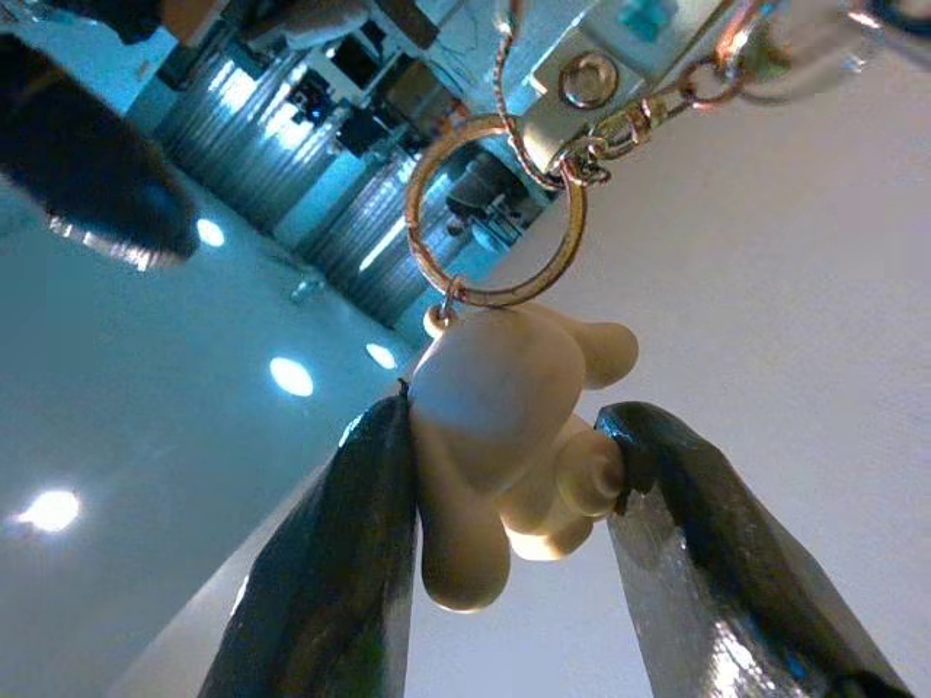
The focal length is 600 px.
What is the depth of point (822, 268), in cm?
42.2
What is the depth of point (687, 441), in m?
0.082
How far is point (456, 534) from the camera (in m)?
0.083
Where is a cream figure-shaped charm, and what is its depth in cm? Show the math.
Location: (512, 466)
Edges: (498, 595), (531, 304)
Size in the image = √((531 - 498)² + (595 - 304)²) = 293 px
Actual size ≈ 4.4 cm
Distance from the camera = focal length × actual size / size in the image = 600 × 4.4 / 293 = 9.0 cm
